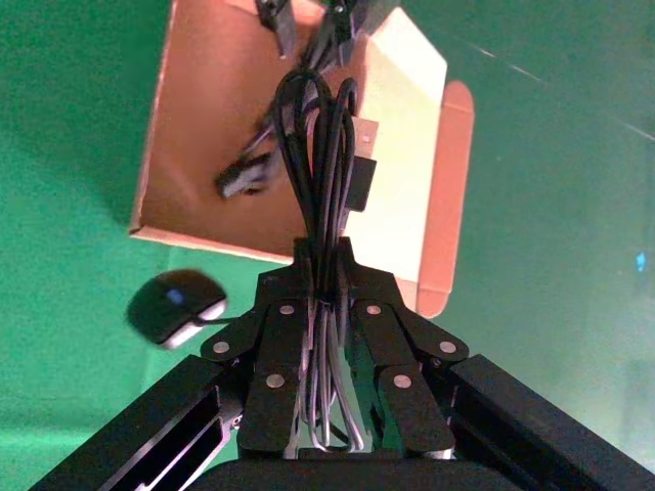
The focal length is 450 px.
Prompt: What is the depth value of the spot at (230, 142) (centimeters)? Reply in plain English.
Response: The spot at (230, 142) lies at roughly 41.8 centimeters from the camera.

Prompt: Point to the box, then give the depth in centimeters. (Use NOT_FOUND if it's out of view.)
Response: (198, 133), 40.1 centimeters

